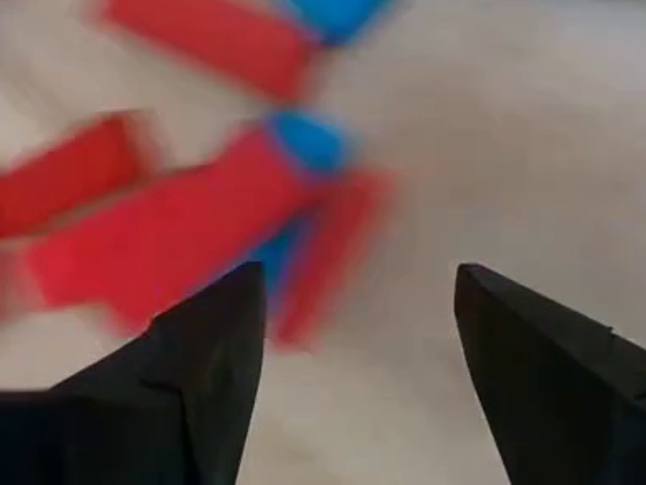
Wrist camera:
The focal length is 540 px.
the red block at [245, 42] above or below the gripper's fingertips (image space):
Above
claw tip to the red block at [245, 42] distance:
9.5cm
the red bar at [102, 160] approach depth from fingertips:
9.0cm
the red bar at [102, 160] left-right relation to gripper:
Left
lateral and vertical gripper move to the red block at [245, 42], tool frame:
Left 3.3cm; up 3.9cm
